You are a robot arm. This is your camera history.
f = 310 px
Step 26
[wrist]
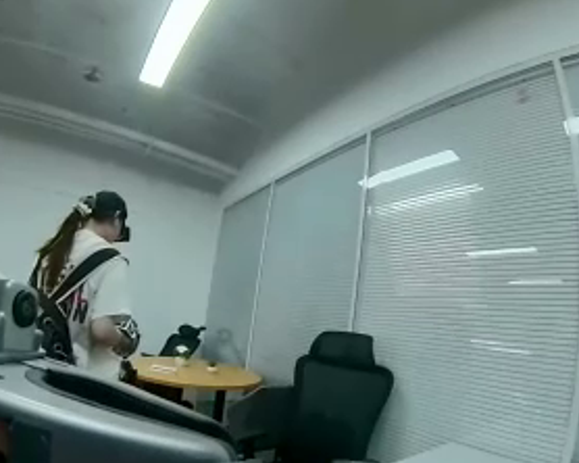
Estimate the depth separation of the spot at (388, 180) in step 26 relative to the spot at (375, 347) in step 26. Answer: 0.27 meters
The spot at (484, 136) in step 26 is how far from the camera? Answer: 1.29 meters
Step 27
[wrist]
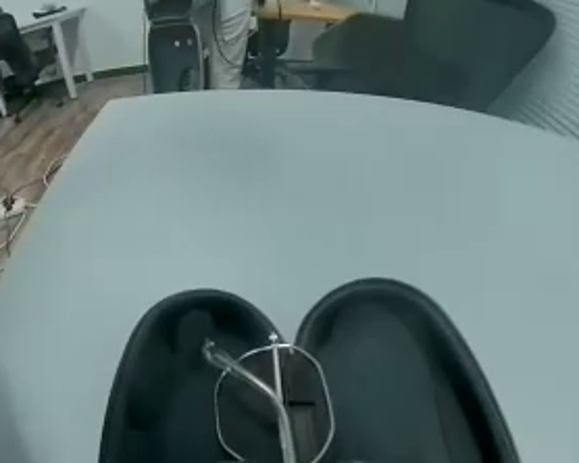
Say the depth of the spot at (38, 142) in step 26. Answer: 2.62 meters
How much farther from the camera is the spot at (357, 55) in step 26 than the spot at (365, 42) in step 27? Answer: 1.15 meters
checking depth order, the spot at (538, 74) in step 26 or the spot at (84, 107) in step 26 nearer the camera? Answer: The spot at (538, 74) in step 26
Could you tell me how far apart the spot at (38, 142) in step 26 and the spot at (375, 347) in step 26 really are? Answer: 3.40 meters
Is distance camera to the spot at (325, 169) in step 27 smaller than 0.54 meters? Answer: Yes
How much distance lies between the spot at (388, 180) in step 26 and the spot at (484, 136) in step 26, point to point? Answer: 0.55 meters
